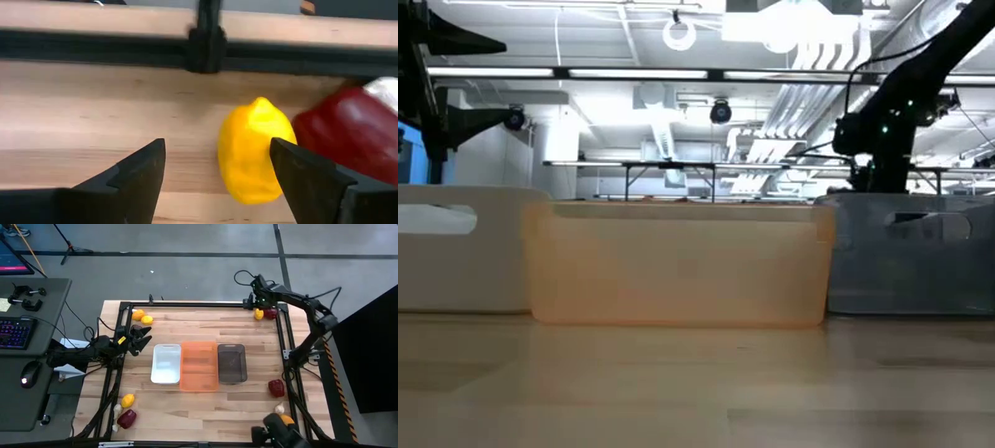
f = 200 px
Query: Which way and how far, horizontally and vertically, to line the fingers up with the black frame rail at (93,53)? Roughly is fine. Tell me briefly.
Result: 87 mm to the left and 46 mm up should do it.
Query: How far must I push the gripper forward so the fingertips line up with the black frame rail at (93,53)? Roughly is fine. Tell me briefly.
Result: 47 mm or so.
